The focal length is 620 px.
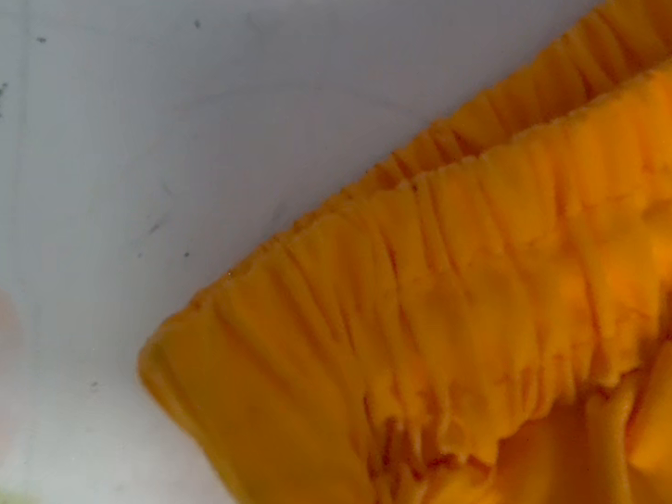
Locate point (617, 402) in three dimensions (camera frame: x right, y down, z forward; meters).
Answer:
(0.049, 0.024, 0.109)

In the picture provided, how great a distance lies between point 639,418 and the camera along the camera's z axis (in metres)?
0.11

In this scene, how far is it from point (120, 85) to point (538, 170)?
0.231 ft

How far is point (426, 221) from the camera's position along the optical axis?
102mm

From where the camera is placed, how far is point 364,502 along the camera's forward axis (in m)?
0.09

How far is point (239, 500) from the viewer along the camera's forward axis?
0.305 feet

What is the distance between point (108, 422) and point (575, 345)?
82mm

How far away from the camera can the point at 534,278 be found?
104 mm

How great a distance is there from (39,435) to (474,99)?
0.308 ft

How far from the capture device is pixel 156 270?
110mm

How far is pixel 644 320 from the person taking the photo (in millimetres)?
108

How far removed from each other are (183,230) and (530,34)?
70mm

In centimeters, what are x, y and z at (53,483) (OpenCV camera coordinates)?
(-4.9, 3.7, 11.6)

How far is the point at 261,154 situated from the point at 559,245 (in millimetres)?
53

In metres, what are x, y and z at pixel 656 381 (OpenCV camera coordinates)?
(0.056, 0.021, 0.109)

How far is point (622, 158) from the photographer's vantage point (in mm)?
102

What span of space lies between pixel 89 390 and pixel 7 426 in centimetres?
1.5

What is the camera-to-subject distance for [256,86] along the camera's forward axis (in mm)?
105
